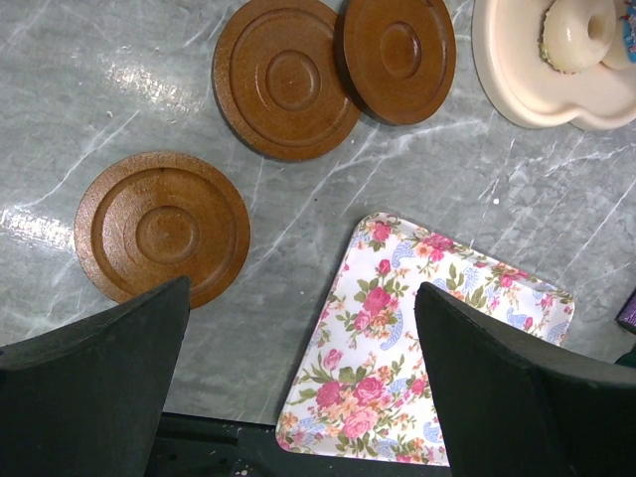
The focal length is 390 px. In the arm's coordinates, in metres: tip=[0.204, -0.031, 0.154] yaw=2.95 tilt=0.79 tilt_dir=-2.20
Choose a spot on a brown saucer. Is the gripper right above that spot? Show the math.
Brown saucer: at (160, 218)
Going straight down, the gripper lands at: (231, 232)
Gap right in the image: about -0.047 m
Gap up in the image: about 0.011 m
Image right, in the arm's axes = (cos(yaw), sin(yaw)) = (cos(2.95), sin(2.95)) = (-0.982, 0.190)
Image up, in the arm's axes = (-sin(yaw), cos(yaw)) = (-0.190, -0.982)
Move = gap right * image right + gap up * image up = -0.047 * (-0.982, 0.190) + 0.011 * (-0.190, -0.982) = (0.044, -0.020) m
New position = tip + move = (0.204, -0.031) + (0.044, -0.020) = (0.248, -0.051) m
Length of the move = sqrt(0.044^2 + (-0.020)^2) = 0.048 m
Lined up (within 0.02 m)? 0.048 >= 0.02, so no
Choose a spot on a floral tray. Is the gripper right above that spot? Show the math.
Floral tray: at (359, 402)
Going straight down, the gripper lands at: (231, 232)
Gap right in the image: about 0.113 m
Gap up in the image: about -0.164 m
Image right, in the arm's axes = (cos(yaw), sin(yaw)) = (cos(2.95), sin(2.95)) = (-0.982, 0.190)
Image up, in the arm's axes = (-sin(yaw), cos(yaw)) = (-0.190, -0.982)
Move = gap right * image right + gap up * image up = 0.113 * (-0.982, 0.190) + (-0.164) * (-0.190, -0.982) = (-0.080, 0.183) m
New position = tip + move = (0.204, -0.031) + (-0.080, 0.183) = (0.124, 0.152) m
Length of the move = sqrt((-0.080)^2 + 0.183^2) = 0.200 m
Lined up (within 0.02 m)? 0.200 >= 0.02, so no
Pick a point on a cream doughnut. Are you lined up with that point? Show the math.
Cream doughnut: at (579, 27)
Going straight down, the gripper lands at: (231, 232)
Gap right in the image: about 0.289 m
Gap up in the image: about 0.167 m
Image right, in the arm's axes = (cos(yaw), sin(yaw)) = (cos(2.95), sin(2.95)) = (-0.982, 0.190)
Image up, in the arm's axes = (-sin(yaw), cos(yaw)) = (-0.190, -0.982)
Move = gap right * image right + gap up * image up = 0.289 * (-0.982, 0.190) + 0.167 * (-0.190, -0.982) = (-0.316, -0.109) m
New position = tip + move = (0.204, -0.031) + (-0.316, -0.109) = (-0.112, -0.140) m
Length of the move = sqrt((-0.316)^2 + (-0.109)^2) = 0.334 m
Lined up (within 0.02 m)? 0.334 >= 0.02, so no
